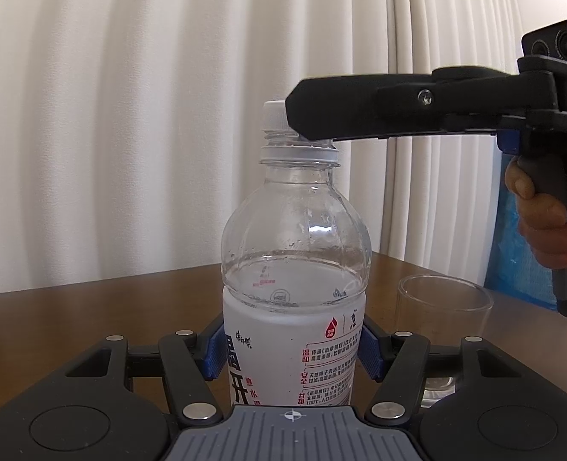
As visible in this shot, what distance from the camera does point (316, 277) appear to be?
0.109 metres

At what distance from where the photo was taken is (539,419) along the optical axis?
0.044 meters

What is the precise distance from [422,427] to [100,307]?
0.406 metres

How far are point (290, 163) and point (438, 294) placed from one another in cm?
19.8

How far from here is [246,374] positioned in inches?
4.76

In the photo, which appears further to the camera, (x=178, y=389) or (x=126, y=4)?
(x=126, y=4)

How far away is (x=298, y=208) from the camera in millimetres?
111

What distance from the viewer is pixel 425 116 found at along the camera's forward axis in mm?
87

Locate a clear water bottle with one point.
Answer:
(293, 262)

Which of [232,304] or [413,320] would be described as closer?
[232,304]

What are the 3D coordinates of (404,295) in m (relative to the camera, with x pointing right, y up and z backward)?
(0.090, -0.047, -0.223)

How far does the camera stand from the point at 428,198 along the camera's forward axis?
0.764m

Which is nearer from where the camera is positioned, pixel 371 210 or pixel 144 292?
pixel 144 292

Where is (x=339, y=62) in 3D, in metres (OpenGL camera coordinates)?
(0.119, 0.374, -0.633)

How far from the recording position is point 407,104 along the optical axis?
87mm

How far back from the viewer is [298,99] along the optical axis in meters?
0.094

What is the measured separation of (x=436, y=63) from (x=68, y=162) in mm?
922

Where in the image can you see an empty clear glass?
(442,304)

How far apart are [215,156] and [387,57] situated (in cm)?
50.8

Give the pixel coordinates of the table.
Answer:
(81,317)
